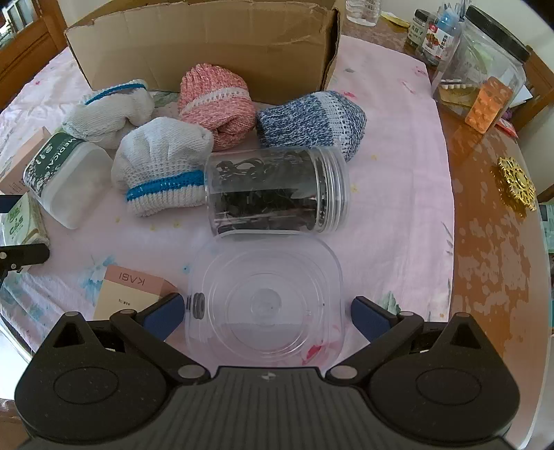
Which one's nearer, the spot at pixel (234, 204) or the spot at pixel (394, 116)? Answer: the spot at pixel (234, 204)
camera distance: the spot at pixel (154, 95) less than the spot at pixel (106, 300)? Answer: no
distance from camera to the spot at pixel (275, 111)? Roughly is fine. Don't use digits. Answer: one hundred sixty-five millimetres
